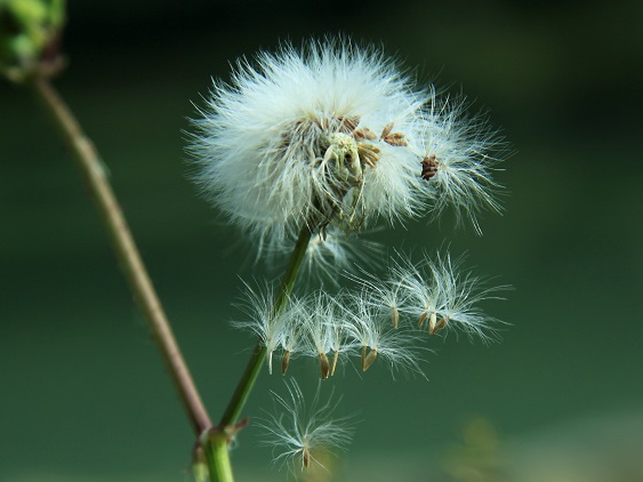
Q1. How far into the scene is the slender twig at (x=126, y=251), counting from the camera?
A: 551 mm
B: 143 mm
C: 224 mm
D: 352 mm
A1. B

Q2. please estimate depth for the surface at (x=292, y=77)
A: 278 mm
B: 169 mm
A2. B

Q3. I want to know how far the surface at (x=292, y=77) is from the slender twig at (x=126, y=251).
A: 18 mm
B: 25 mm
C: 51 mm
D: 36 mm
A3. D

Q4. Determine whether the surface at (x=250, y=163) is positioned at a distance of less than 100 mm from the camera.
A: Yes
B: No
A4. B

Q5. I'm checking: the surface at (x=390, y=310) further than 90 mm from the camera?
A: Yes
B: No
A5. A

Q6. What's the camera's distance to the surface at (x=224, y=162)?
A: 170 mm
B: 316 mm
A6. A

